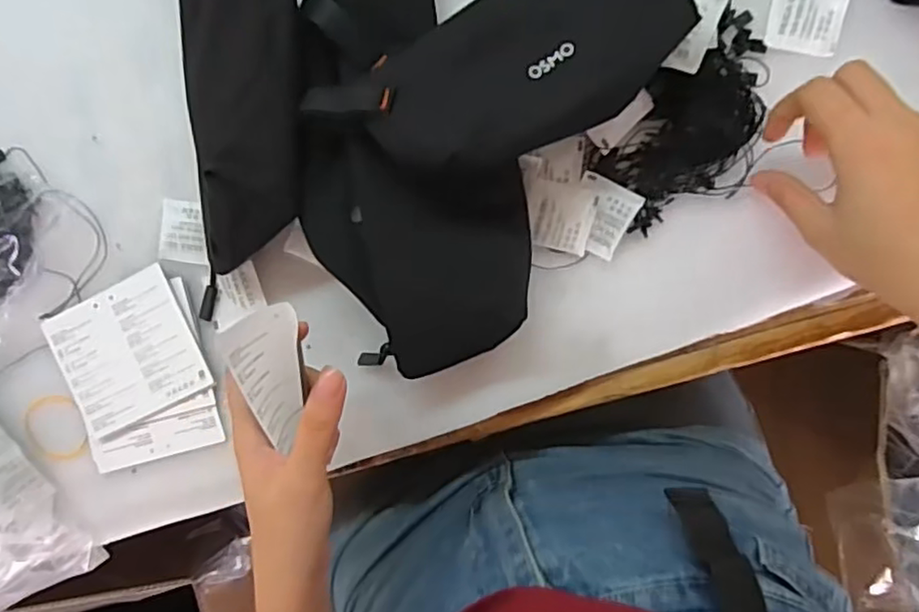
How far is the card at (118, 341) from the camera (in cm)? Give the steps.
Edge pixels: (99, 293), (158, 414)
Actual span ≈ 9.4 cm
Span in the image = sqrt((158 - 99)^2 + (414 - 293)^2) = 135 px
Focal length ≈ 640 px
Depth = focal length * actual span / span in the image = 640 * 9.4 / 135 = 44.6 cm
